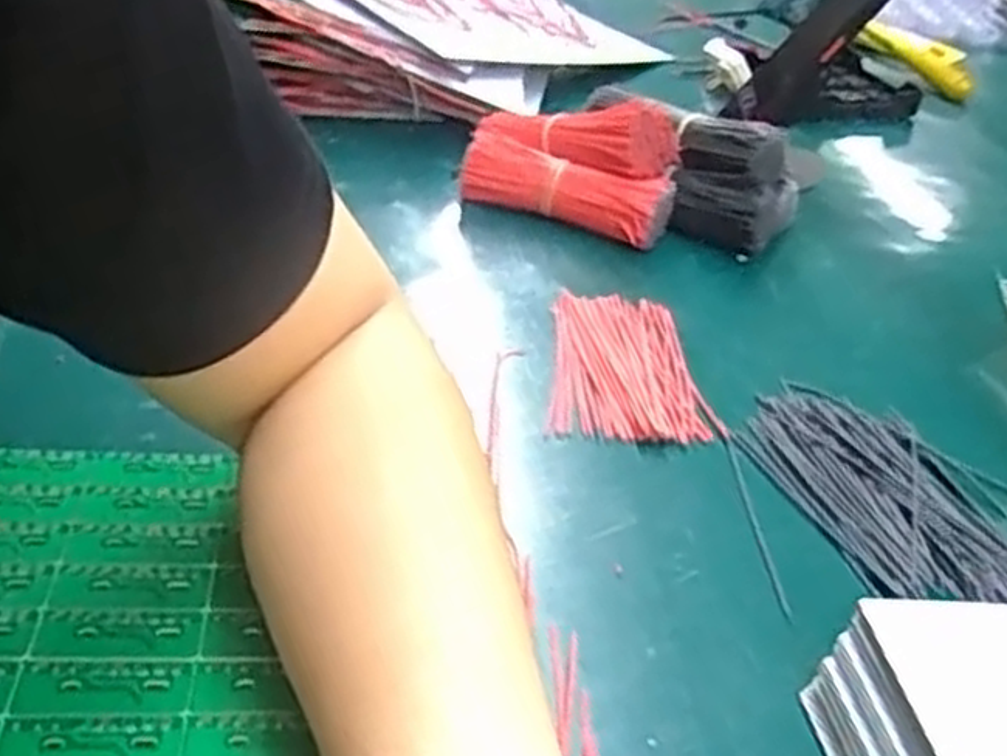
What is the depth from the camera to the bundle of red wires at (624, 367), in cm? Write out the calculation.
Opposite edges: (546, 425), (724, 425)
Actual span parallel to the image plane ≈ 8.2 cm
Span in pixels = 724 - 546 = 178 px
Focal length ≈ 1100 px
Distance = focal length * actual span / span in pixels = 1100 * 8.2 / 178 = 50.7 cm
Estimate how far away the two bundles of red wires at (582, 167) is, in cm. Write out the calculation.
Opposite edges: (458, 175), (671, 175)
Actual span parallel to the image plane ≈ 12.4 cm
Span in pixels = 671 - 458 = 213 px
Distance = focal length * actual span / span in pixels = 1100 * 12.4 / 213 = 64.0 cm
